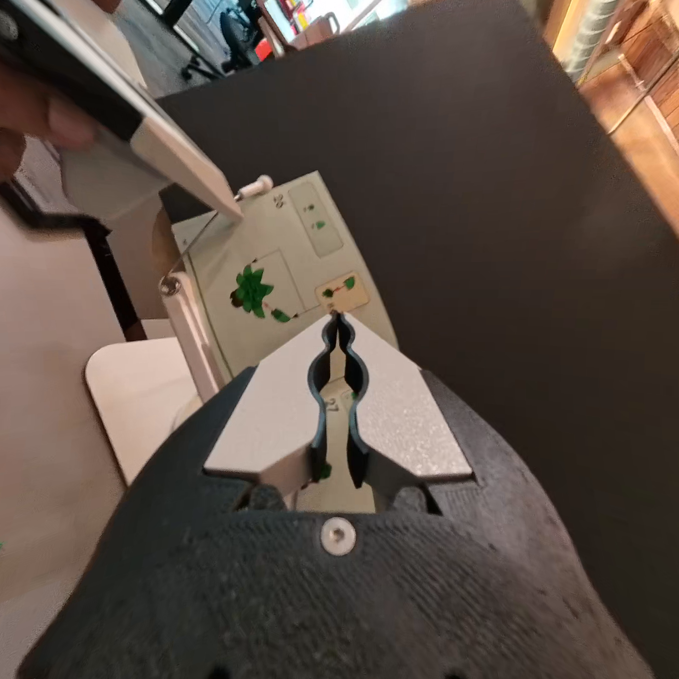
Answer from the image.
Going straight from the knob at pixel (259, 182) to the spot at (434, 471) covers 19.0 cm.
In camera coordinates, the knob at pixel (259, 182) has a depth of 18.2 cm.
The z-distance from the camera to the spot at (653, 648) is 15.4 cm.
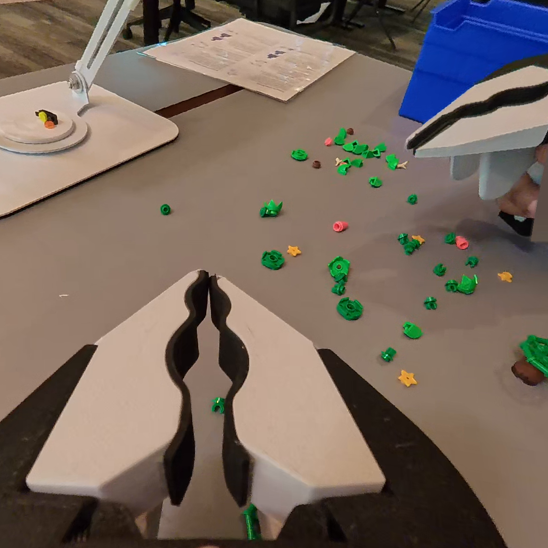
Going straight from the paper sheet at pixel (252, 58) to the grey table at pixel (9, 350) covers 54.7 cm.
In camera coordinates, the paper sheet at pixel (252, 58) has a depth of 58.6 cm.
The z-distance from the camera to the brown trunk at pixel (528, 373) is 24.2 cm.
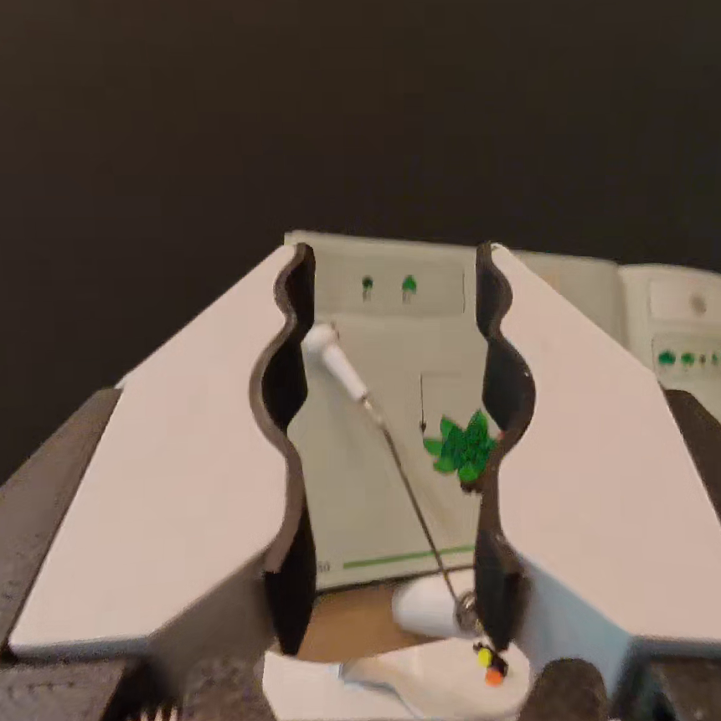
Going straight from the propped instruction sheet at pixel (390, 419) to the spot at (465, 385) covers 3.0 cm.
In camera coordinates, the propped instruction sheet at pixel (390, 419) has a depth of 21.0 cm.
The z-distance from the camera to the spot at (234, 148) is 19.5 cm.
